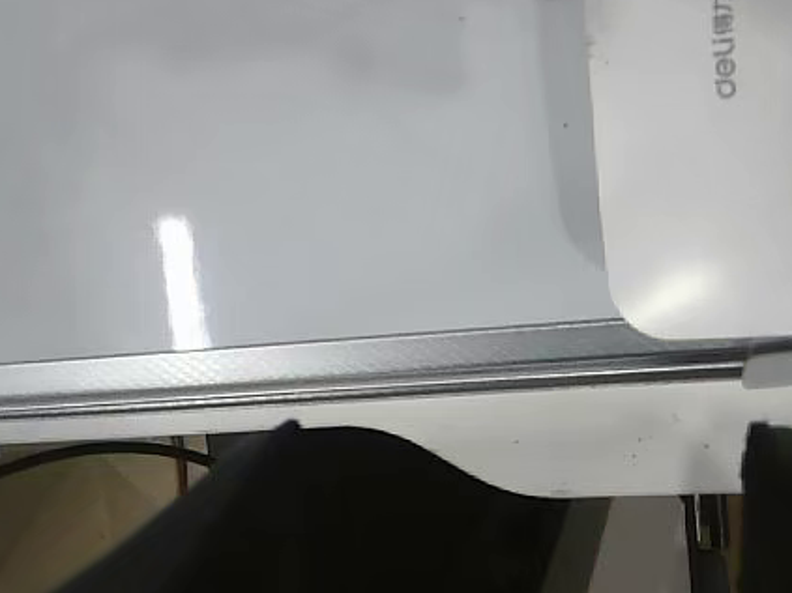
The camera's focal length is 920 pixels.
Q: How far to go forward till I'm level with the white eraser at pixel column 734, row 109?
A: Looks like 10.0 centimetres.
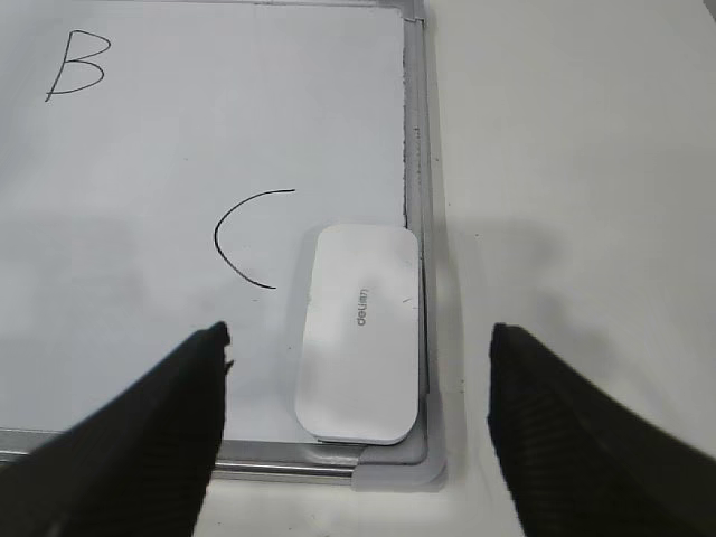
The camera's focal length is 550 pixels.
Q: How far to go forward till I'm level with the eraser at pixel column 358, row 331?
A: Looks like 14.4 centimetres.
